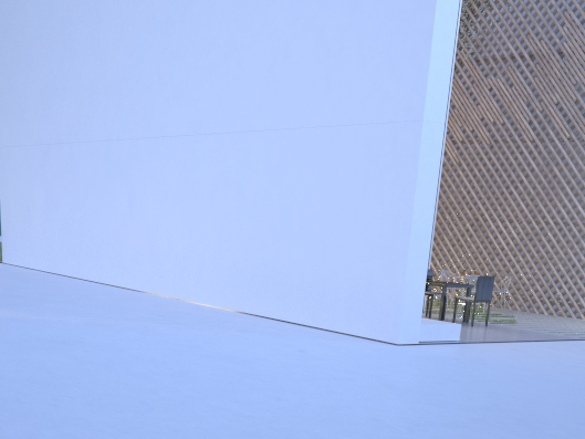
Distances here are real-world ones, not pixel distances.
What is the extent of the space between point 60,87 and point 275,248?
14.3ft

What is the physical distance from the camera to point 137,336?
5.89m

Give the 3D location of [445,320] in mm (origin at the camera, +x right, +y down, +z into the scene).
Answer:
(1370, 862, 8432)

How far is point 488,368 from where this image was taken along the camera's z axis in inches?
217

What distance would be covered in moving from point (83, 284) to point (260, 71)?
323 centimetres

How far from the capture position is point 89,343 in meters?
5.43

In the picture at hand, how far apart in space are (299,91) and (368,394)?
352 centimetres

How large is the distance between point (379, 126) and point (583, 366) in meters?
2.08

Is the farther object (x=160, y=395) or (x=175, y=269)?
(x=175, y=269)

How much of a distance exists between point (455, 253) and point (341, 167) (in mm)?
4301

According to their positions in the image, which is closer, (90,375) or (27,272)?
(90,375)

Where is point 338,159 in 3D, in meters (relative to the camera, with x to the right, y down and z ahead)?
(0.32, -0.38, 7.00)

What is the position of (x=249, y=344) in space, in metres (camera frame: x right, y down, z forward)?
(-0.27, 0.75, 5.88)

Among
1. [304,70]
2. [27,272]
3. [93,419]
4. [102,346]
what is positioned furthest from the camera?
[27,272]

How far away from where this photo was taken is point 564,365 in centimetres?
590

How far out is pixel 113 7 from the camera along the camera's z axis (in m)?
9.87

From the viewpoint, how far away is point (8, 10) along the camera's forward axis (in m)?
12.1

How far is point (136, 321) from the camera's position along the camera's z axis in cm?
676

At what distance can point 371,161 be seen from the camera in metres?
6.72

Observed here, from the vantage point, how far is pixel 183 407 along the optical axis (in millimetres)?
3715

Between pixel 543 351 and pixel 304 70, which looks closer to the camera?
pixel 543 351

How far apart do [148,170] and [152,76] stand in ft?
2.57

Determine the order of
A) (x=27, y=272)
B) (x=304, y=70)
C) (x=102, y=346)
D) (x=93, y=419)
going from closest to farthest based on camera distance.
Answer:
(x=93, y=419) < (x=102, y=346) < (x=304, y=70) < (x=27, y=272)
